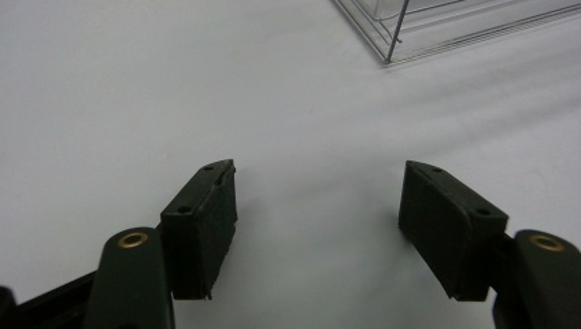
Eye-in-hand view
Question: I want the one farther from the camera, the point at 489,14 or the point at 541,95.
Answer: the point at 489,14

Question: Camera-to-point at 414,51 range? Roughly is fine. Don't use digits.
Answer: sixteen centimetres

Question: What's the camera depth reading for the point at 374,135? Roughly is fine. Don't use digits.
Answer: thirteen centimetres

